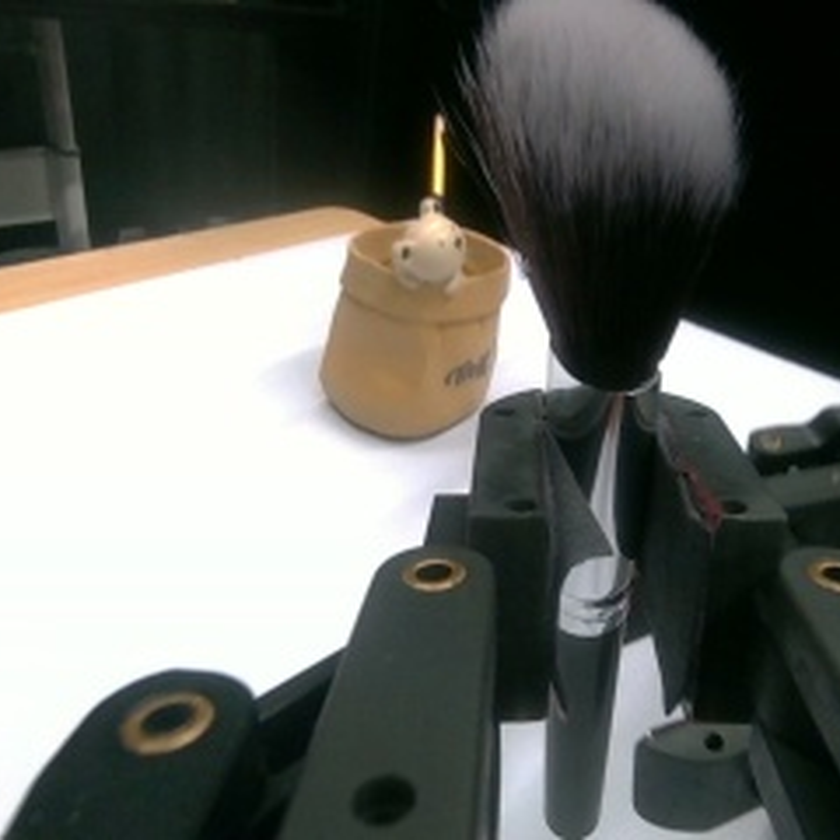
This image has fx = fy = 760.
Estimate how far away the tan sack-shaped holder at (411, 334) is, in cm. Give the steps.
Real span: about 7.4 cm
Edge pixels: (335, 315), (496, 348)
Apparent span = sqrt((496 - 335)^2 + (348 - 315)^2) = 164 px
Distance = focal length * real span / apparent span = 760 * 7.4 / 164 = 34.3 cm
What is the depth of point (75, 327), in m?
0.383
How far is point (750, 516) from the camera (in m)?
0.075
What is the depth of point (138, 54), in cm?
167.5
